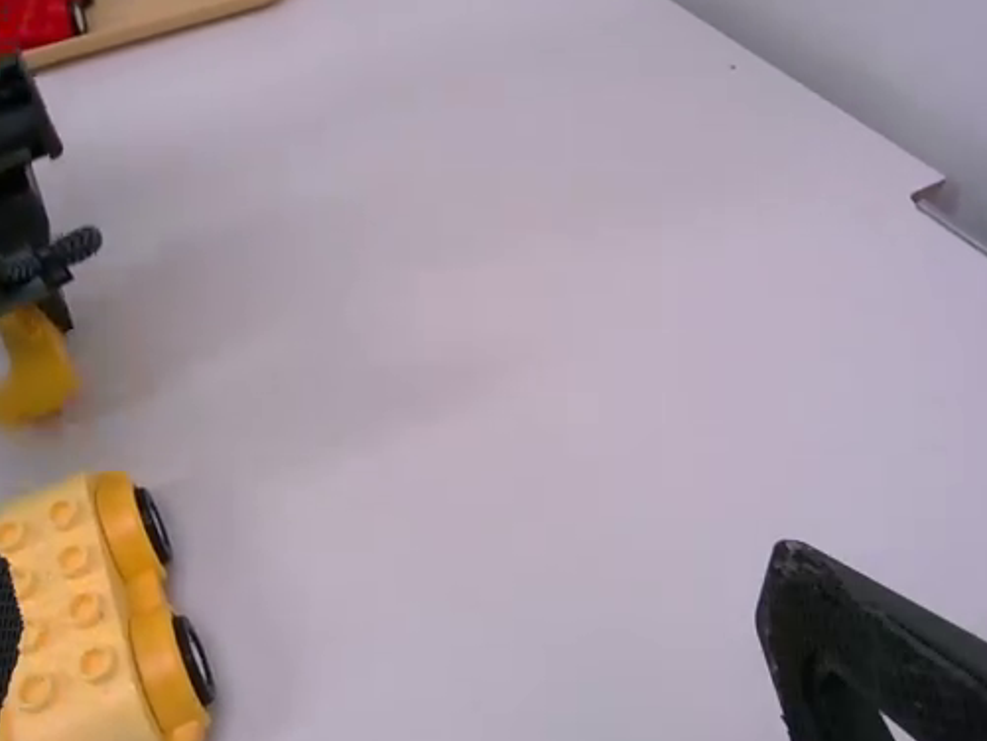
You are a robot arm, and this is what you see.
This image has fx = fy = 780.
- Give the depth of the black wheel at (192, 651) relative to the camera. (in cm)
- The camera is 22.1 centimeters from the black wheel at (192, 651).
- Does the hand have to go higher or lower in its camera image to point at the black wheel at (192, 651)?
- Camera frame says down.
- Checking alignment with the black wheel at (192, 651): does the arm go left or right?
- Left for the black wheel at (192, 651).
